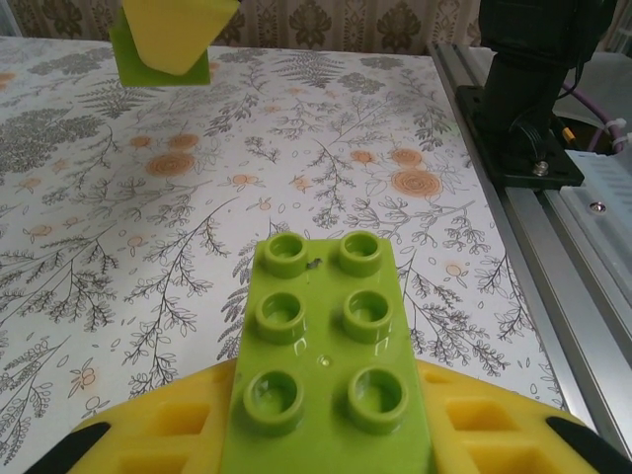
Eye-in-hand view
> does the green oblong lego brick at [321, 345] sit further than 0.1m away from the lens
Nope
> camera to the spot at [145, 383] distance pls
Somewhere near 0.176m.
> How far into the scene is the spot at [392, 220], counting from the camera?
Estimated at 0.269m.
